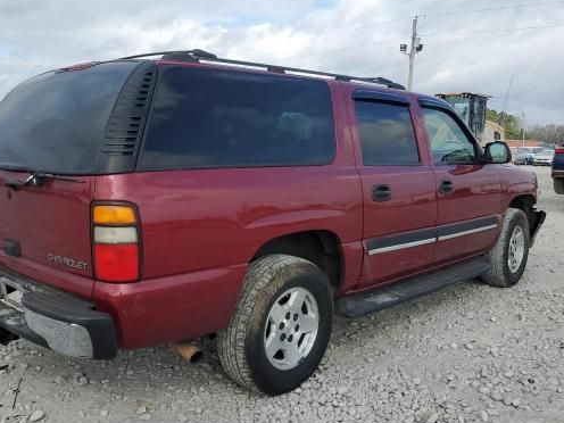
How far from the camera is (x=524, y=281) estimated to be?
5.64m

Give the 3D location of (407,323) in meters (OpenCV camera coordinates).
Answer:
(0.96, 0.86, 4.30)

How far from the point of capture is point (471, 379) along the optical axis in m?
3.40

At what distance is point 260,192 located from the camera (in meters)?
2.88

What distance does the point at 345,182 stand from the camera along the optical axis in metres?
3.37

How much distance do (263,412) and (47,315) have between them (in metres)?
1.22

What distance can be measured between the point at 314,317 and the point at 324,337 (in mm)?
143

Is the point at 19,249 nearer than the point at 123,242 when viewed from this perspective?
No

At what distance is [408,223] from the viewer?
385 cm

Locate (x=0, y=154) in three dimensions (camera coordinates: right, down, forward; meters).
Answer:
(-1.57, -0.32, 3.09)

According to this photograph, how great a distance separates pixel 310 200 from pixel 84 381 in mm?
1659

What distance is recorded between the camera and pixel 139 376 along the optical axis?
10.7 ft

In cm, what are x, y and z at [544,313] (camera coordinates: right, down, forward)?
(216, 84, 463)

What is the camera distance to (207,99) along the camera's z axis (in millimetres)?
2819

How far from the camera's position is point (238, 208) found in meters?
2.76

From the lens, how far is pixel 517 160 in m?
34.1

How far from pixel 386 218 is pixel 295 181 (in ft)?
2.80

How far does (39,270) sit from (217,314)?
914mm

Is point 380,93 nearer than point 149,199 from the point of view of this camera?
No

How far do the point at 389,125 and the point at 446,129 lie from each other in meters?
0.89

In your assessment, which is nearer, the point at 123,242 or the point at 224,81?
the point at 123,242

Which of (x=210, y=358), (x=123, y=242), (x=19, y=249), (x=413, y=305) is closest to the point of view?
(x=123, y=242)

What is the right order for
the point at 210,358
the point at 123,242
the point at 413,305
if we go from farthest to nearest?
the point at 413,305 → the point at 210,358 → the point at 123,242
